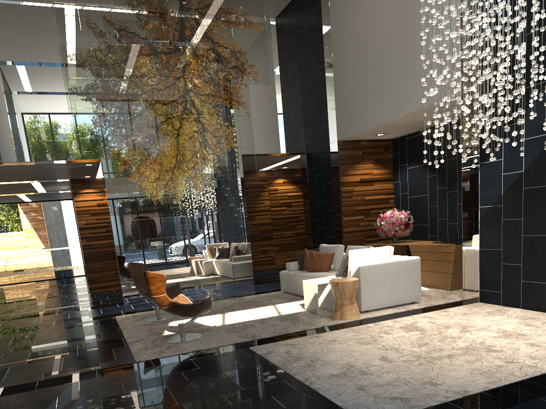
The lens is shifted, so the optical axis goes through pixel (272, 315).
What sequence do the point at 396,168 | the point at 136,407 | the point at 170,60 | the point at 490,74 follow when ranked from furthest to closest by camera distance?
the point at 396,168, the point at 170,60, the point at 490,74, the point at 136,407

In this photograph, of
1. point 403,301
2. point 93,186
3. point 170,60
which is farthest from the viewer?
point 93,186

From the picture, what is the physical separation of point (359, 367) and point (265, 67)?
6960 millimetres

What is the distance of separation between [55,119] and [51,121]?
0.08 metres

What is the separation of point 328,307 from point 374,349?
209 cm

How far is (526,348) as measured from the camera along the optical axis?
4253 mm

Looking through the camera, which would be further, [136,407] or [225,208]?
[225,208]

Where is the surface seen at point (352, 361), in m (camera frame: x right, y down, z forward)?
(0.75, 0.44, 4.31)

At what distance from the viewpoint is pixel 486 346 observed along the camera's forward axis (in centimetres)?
439

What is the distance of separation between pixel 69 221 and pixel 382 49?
13.2 m

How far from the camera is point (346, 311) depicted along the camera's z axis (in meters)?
6.03

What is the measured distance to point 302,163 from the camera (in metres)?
10.5

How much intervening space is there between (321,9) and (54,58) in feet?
16.5

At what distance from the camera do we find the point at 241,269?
33.1 feet

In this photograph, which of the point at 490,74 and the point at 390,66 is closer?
the point at 490,74

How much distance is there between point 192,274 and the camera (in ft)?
31.8

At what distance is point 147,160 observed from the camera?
814 cm

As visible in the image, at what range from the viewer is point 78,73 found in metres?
7.54

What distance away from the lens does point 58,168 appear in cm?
934

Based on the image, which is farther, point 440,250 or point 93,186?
point 93,186

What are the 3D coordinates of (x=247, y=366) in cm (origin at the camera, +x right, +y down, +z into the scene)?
(-25, 50, 450)

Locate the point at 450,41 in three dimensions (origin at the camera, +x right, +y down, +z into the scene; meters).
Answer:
(2.37, -3.65, 6.13)

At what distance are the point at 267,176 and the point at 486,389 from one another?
35.3ft
